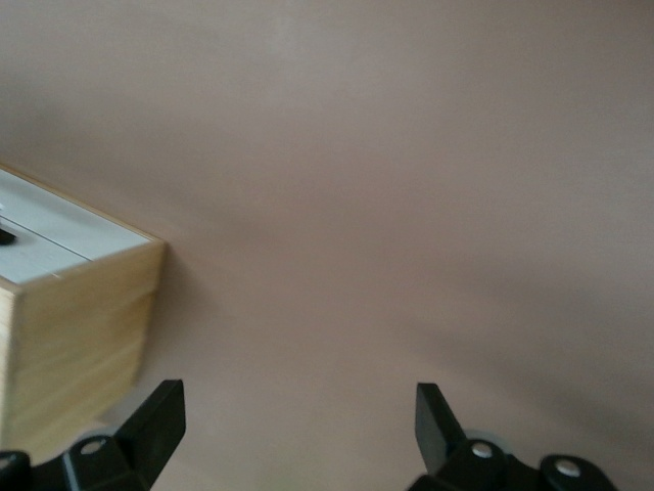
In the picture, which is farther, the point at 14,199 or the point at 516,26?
the point at 14,199

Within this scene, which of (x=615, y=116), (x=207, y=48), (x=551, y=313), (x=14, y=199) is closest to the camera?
(x=615, y=116)

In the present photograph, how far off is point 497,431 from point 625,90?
38.4cm

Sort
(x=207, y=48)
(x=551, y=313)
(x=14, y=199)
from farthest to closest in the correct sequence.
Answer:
(x=14, y=199), (x=207, y=48), (x=551, y=313)

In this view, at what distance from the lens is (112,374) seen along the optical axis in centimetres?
53.0

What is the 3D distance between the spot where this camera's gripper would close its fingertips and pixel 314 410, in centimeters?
39.7

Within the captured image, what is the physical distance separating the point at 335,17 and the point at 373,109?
0.101 m

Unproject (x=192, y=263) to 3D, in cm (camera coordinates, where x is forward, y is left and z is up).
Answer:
(52.2, 18.1, -2.2)

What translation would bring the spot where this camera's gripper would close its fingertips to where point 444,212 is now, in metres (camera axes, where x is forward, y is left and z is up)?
(0.259, -0.133, 0.097)

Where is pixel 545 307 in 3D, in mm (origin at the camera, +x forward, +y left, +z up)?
(420, -230, -64)

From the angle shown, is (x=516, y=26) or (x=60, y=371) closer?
(x=516, y=26)

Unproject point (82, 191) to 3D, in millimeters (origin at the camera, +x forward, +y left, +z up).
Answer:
(543, 342, 77)

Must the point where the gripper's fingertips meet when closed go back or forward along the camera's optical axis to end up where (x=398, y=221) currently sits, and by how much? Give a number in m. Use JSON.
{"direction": "forward", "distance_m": 0.275}

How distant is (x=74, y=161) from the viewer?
1.753ft

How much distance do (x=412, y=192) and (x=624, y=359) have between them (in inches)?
11.14

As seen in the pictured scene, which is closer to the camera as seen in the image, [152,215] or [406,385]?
[406,385]

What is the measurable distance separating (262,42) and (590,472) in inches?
18.03

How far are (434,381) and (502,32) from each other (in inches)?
14.93

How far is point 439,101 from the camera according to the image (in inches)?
15.69

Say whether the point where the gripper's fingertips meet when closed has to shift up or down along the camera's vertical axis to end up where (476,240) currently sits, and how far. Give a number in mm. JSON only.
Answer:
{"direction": "up", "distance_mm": 66}

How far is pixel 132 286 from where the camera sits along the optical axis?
1.612ft

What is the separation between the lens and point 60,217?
0.487 metres

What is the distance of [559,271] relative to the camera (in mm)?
407

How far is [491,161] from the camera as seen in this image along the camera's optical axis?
0.399 metres

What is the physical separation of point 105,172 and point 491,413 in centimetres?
57.5

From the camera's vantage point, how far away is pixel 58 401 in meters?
0.446

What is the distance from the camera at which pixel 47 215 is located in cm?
48.1
